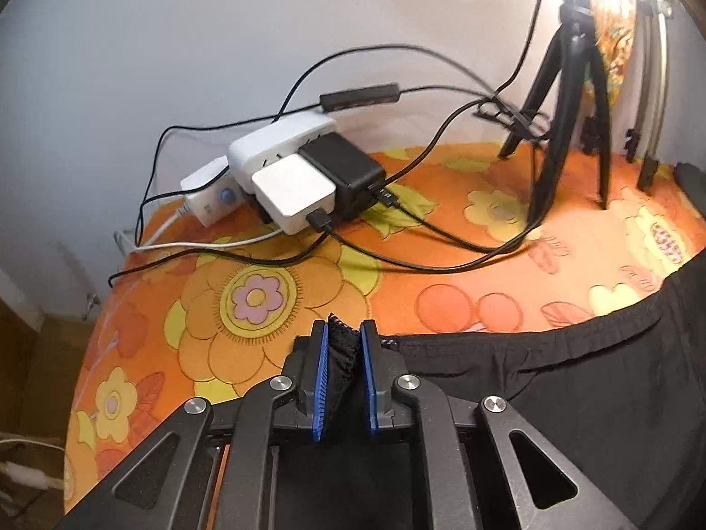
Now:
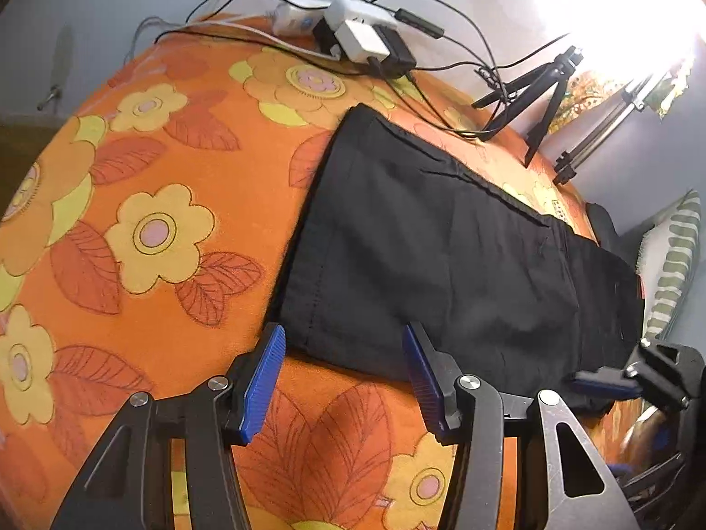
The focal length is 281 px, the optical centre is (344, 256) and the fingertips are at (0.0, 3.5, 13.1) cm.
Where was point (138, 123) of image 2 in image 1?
[112, 430]
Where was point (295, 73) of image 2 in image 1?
[230, 298]
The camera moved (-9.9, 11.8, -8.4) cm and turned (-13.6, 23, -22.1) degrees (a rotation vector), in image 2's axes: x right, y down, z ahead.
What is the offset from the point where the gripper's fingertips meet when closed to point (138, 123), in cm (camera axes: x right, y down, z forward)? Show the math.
Match in image 1: (112, 430)
Lens distortion: too large to triangulate
Depth by eye ≈ 14.2 cm
Right of the camera ≈ -14.5 cm
Down from the camera ≈ -9.4 cm
Offset = (right, down, depth) - fingertips = (-14.5, -9.4, 14.2) - (0.0, 3.5, 13.1) = (-14.5, -12.9, 1.1) cm
Between the fingers? no
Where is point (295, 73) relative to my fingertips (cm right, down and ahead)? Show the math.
Match in image 1: (230, 298)
Lens distortion: large, but it mostly cancels out here
With the camera's turn undone = (230, 298) rotated by (13.6, -23, 22.1) degrees = (66, 146)
Disparity in x = 66 - 295 = -229 px
Pixels from centre = 66 - 344 = -278 px
Depth = (focal length * move right - pixels from centre * move ahead) / disparity = (281 * (-9.9) - (-278) * (-8.4)) / (-229) = (-2781.9 - 2335.2) / (-229) = -5117.1 / (-229) = 22.3 cm
Right of the camera ≈ -4.7 cm
Down from the camera ≈ -17.3 cm
Offset = (right, down, depth) - fingertips = (-4.7, -17.3, 22.3) - (0.0, 3.5, 13.1) = (-4.7, -20.8, 9.2) cm
Between the fingers? no
